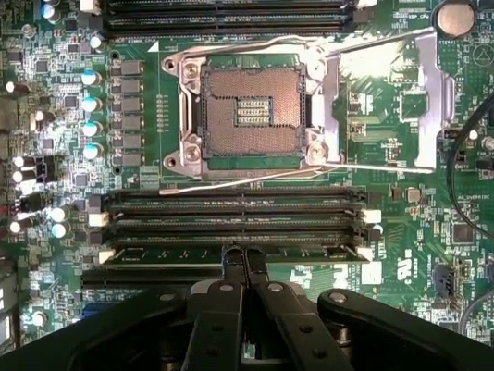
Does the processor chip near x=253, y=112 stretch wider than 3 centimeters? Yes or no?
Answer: Yes.
